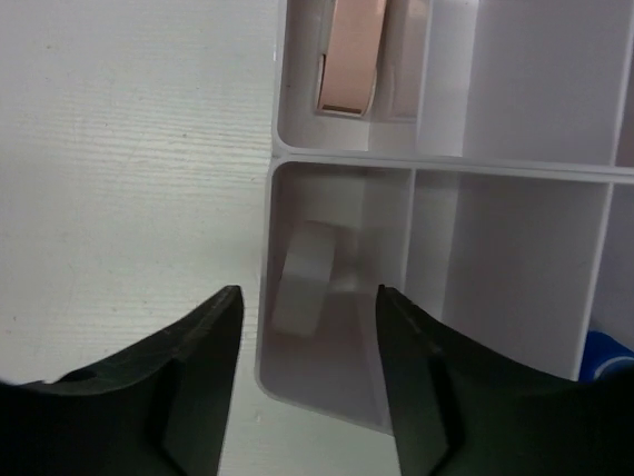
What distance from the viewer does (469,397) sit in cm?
5.9

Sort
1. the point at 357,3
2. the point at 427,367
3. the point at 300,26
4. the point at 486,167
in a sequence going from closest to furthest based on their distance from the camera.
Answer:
the point at 427,367
the point at 486,167
the point at 357,3
the point at 300,26

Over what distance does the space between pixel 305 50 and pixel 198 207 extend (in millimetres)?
97

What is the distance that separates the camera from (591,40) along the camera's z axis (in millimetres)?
135

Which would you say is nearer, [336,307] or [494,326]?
[494,326]

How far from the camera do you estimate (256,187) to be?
0.232 m

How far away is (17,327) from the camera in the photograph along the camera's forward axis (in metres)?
0.233

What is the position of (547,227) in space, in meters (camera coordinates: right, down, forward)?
(0.080, -0.004, 0.152)

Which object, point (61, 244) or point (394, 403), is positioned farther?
point (61, 244)

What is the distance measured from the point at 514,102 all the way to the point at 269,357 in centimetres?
14.8

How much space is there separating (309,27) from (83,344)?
0.206 meters

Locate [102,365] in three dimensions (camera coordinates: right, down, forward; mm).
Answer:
(-40, 24, 81)

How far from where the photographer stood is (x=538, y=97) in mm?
162

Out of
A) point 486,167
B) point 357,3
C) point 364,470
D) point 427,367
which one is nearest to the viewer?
point 427,367

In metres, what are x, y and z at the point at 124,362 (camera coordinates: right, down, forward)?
(-0.037, 0.024, 0.082)

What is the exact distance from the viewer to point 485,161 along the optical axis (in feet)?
0.446

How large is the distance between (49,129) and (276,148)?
140mm

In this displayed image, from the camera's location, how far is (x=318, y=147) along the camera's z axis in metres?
0.227

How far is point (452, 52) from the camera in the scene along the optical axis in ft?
0.741

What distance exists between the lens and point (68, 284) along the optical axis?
0.232 m

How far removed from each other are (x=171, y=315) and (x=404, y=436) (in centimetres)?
16.9

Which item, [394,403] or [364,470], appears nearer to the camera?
[394,403]

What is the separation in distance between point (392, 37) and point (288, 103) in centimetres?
6.2
